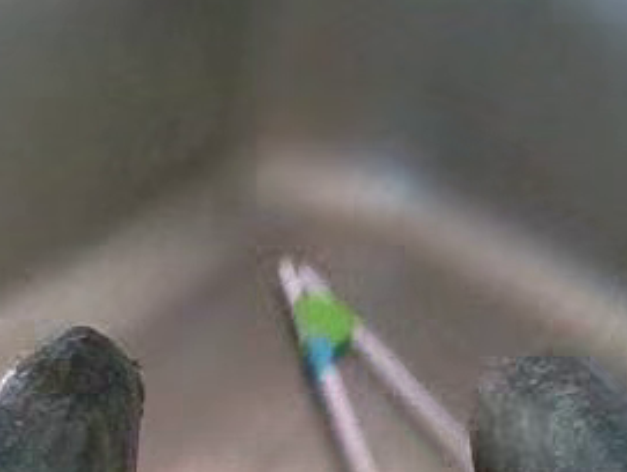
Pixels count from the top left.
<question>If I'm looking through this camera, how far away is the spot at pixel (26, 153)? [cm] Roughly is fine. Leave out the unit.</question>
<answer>32</answer>
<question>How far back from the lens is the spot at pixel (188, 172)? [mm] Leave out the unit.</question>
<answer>395</answer>
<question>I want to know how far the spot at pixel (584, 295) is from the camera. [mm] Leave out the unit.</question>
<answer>391</answer>
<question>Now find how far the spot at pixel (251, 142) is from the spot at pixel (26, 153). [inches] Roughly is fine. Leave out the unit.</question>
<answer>5</answer>
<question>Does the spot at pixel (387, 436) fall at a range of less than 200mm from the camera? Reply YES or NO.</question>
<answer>NO</answer>
